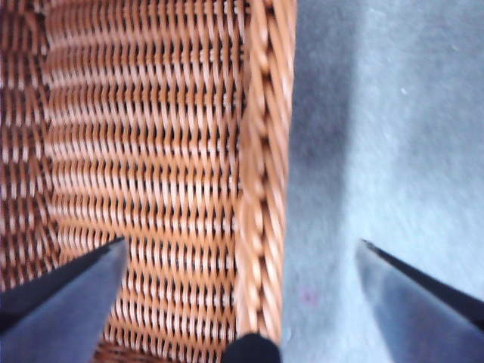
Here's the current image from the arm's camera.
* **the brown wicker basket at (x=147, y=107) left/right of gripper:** left
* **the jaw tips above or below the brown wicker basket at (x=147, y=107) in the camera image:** below
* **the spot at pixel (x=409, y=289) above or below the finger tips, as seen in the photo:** below
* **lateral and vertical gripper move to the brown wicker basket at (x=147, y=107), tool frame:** 2.1 inches to the left and 1.7 inches up
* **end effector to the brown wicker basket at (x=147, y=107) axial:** 2.8 inches
